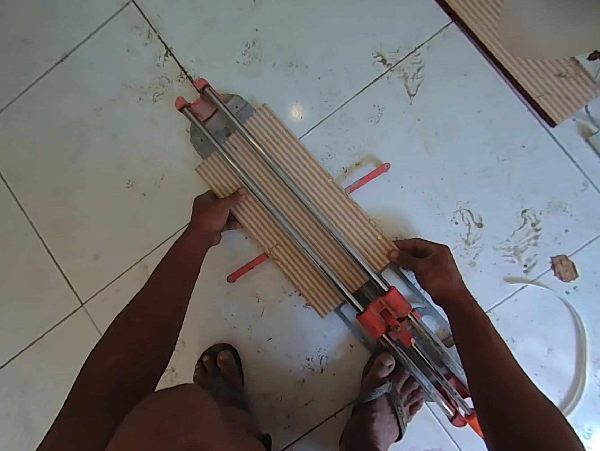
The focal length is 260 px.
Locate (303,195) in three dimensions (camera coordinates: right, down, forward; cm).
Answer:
(0.7, -5.9, 50.7)

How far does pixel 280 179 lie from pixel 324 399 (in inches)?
17.98

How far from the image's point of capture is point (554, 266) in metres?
0.484

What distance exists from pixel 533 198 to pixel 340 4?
551 mm

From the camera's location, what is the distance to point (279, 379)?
0.530m

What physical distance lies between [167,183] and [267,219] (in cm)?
25.5

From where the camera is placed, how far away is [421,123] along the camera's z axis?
51.4cm

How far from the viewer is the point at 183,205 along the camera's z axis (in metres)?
0.593

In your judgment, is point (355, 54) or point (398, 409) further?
point (355, 54)

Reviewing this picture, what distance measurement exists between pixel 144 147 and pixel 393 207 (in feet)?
1.817

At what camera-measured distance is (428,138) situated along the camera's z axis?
0.512m

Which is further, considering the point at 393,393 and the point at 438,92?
the point at 438,92

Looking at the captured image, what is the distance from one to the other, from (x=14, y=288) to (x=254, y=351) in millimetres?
616

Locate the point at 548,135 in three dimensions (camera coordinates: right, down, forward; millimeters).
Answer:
(480, -173, 492)

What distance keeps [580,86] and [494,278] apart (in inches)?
15.04

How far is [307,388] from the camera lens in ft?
1.721

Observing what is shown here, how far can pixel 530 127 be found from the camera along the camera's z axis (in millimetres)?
491

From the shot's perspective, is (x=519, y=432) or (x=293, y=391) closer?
(x=519, y=432)

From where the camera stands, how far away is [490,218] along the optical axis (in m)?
0.496

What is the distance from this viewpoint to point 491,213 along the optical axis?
19.48 inches

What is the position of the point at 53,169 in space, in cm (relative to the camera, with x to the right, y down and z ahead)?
(-58.6, -13.3, 60.7)

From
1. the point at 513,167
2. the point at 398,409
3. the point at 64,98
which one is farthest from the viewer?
the point at 64,98

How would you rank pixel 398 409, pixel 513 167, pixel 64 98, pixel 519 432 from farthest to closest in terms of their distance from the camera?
1. pixel 64 98
2. pixel 513 167
3. pixel 398 409
4. pixel 519 432
